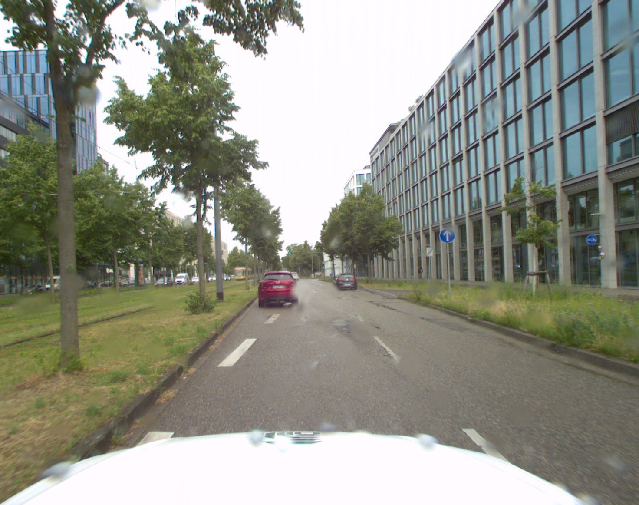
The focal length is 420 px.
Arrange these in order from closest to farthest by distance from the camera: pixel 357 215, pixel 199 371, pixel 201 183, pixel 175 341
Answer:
pixel 199 371, pixel 175 341, pixel 201 183, pixel 357 215

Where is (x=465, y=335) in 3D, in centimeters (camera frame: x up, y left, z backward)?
(-186, -322, -977)

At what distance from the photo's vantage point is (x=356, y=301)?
2220cm

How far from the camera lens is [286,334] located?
10.5 metres

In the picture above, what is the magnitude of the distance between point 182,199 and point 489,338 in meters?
12.6

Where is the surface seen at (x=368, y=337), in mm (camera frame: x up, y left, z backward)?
(-1953, -1096, -9811)

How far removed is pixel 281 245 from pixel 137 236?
2584cm

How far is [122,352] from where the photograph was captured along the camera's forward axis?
7.20 metres

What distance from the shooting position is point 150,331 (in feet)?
32.3

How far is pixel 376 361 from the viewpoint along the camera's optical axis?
23.5 feet

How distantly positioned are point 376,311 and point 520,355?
856 cm

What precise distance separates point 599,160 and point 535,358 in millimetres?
26038

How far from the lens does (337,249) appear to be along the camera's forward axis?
219 ft

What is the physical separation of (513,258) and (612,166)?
12925mm

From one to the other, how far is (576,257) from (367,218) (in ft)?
58.8

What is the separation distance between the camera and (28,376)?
5225 mm

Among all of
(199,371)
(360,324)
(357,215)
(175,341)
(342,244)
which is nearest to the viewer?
(199,371)

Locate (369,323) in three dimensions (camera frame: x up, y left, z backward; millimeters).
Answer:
(-2075, -1407, -12576)

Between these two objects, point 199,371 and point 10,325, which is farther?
point 10,325

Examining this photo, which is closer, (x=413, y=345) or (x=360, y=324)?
(x=413, y=345)

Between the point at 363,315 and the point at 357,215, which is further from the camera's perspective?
the point at 357,215

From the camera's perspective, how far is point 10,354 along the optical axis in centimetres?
741

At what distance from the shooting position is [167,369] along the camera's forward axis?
5.77m
